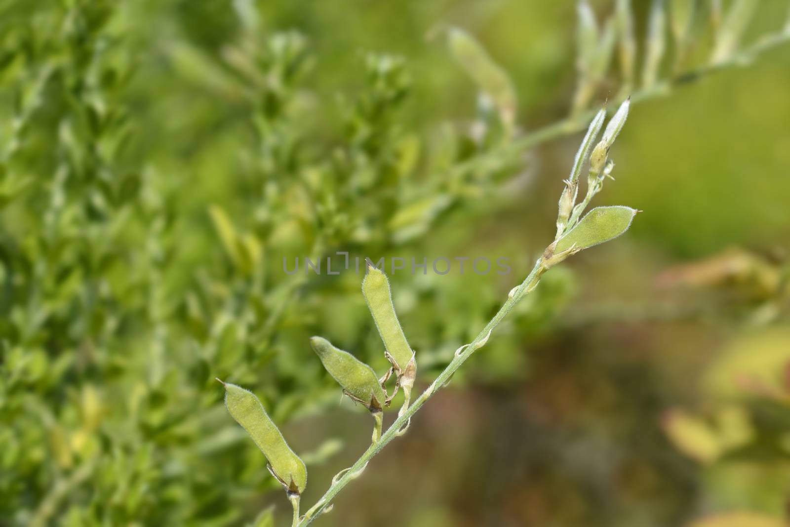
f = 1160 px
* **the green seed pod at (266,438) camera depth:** 0.19 m
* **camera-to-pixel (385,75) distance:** 0.23 m
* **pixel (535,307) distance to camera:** 0.26 m
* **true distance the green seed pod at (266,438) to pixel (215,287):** 0.08 m
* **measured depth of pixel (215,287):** 0.26 m
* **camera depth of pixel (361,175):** 0.24 m
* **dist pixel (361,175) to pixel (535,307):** 0.05 m
